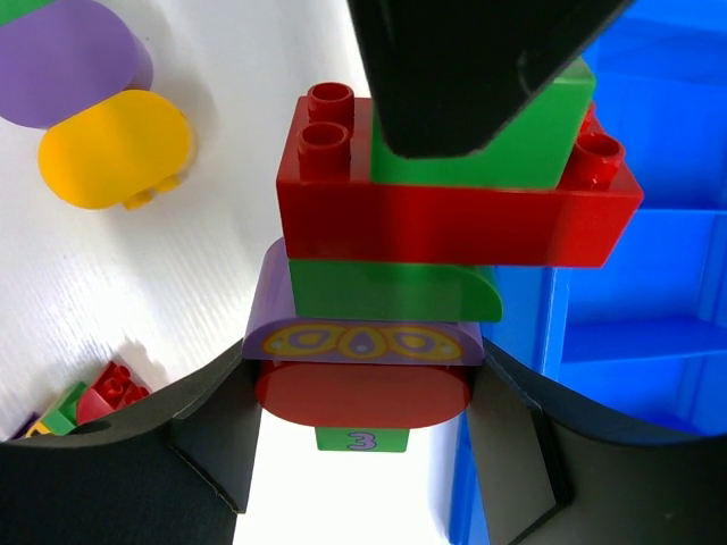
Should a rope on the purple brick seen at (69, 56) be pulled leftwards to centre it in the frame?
No.
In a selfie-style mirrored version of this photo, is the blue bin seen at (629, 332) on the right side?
No.
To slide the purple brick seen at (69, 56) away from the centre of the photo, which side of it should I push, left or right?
Right.
